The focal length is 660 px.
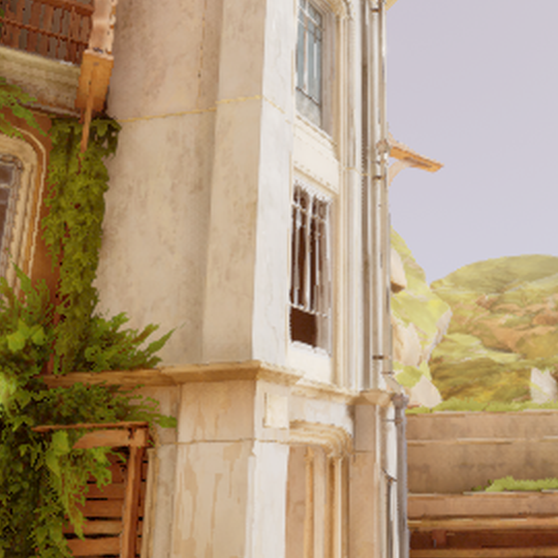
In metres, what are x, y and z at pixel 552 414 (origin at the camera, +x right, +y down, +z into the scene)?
(5.39, 2.67, 12.15)

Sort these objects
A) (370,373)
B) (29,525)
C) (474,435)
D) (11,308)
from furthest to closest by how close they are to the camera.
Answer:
1. (474,435)
2. (370,373)
3. (11,308)
4. (29,525)

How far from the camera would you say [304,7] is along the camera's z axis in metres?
12.1

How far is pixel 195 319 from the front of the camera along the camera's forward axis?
9.12 meters

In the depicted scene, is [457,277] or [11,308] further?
[457,277]

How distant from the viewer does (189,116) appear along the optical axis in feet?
33.5

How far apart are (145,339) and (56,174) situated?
286 centimetres

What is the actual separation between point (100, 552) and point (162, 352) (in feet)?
8.38

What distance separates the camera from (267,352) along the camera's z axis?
8741 mm

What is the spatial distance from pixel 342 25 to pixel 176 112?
4035 millimetres

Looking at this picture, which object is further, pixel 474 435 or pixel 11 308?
pixel 474 435

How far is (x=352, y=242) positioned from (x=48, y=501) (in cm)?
573

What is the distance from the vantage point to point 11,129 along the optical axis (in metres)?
10.2

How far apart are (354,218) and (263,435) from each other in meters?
4.50

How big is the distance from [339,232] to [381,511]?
451 centimetres

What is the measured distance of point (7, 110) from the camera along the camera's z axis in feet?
34.3

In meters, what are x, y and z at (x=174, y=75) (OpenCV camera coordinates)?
(-1.45, -3.03, 10.58)

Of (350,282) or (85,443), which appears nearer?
(85,443)

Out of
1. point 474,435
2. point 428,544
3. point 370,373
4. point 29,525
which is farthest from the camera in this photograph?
point 474,435

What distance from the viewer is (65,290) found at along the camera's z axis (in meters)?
9.68

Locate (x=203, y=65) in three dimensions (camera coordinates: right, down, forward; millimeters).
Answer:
(-1023, -3175, 10459)

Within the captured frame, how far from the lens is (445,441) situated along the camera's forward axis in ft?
40.3

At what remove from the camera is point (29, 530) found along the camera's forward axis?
8.69 m
